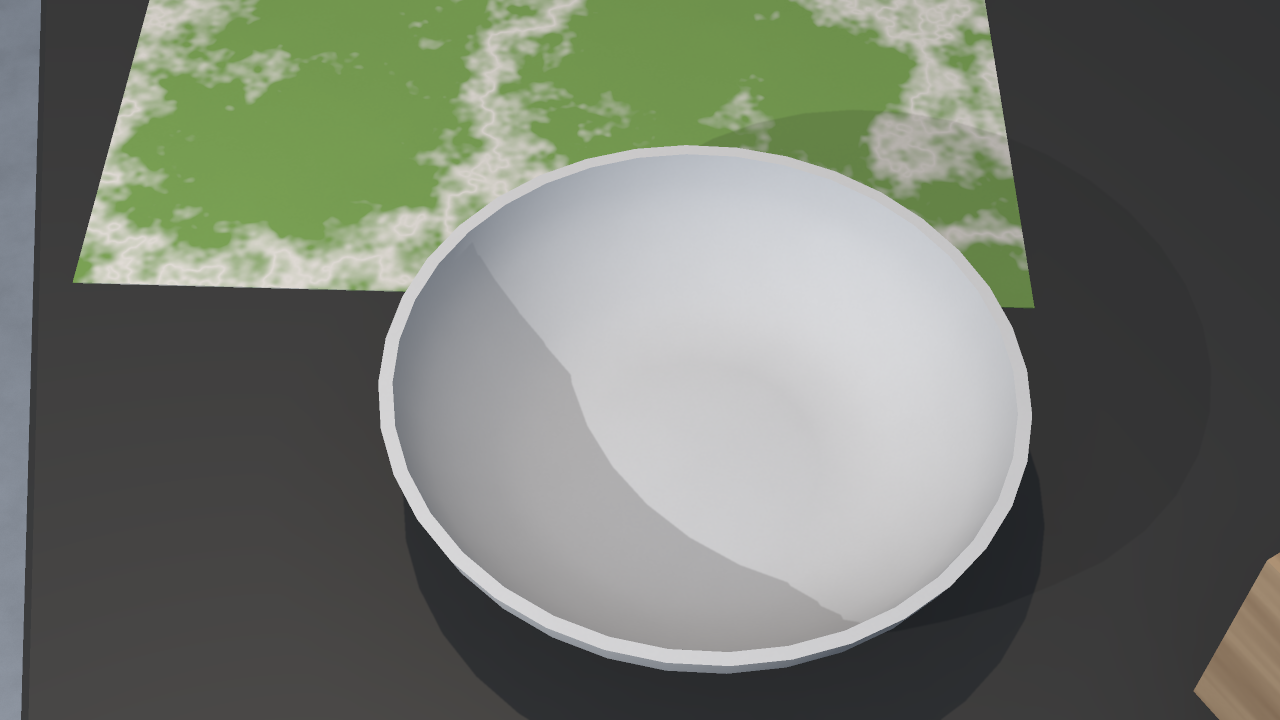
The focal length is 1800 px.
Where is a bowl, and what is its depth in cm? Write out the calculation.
Position in the image: (704, 408)
Opposite edges: (379, 392), (1030, 426)
Apparent span = √((1030 - 379)² + (426 - 392)²) = 652 px
Physical span ≈ 13.7 cm
Distance from the camera = focal length × physical span / apparent span = 1800 × 13.7 / 652 = 37.8 cm
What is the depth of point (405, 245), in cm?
45.0
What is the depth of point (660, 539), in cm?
39.4
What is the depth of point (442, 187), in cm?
46.3
